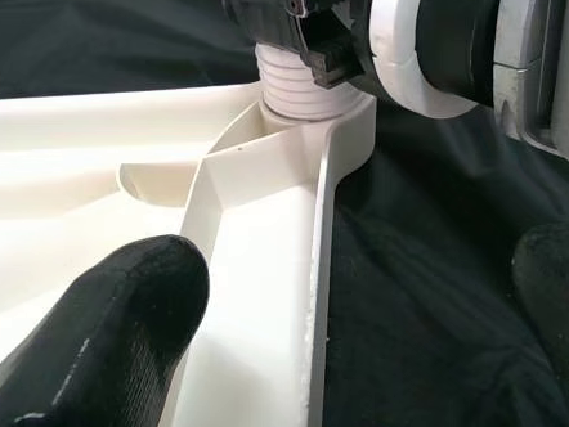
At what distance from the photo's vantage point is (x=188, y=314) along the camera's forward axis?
0.094 m

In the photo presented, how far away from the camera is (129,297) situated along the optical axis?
0.071m

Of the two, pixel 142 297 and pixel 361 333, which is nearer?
pixel 142 297

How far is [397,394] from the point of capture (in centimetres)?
17.4

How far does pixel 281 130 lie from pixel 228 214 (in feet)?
0.146

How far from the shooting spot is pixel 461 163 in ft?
0.815

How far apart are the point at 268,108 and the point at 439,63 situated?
117 mm

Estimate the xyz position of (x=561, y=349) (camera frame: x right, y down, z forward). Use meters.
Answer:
(0.044, 0.022, 0.080)

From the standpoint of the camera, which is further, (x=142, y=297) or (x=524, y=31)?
(x=524, y=31)

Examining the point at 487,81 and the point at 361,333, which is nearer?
the point at 487,81

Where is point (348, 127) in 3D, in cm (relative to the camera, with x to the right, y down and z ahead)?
(2.8, -3.8, 22.9)

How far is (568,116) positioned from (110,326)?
0.315ft

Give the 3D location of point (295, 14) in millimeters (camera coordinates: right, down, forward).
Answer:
(3, -57, 148)

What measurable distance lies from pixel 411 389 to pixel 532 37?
12.0 centimetres

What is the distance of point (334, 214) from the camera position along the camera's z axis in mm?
247

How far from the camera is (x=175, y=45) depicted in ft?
1.168

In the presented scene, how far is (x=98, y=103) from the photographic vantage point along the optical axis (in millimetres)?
256

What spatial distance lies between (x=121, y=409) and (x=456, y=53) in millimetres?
104

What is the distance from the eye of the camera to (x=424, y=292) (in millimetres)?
202

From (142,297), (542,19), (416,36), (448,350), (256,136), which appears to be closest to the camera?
(142,297)

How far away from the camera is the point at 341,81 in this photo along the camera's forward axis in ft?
0.554

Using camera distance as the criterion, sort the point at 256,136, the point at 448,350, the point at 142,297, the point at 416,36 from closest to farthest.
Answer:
the point at 142,297, the point at 416,36, the point at 448,350, the point at 256,136

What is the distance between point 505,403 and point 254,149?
138 millimetres
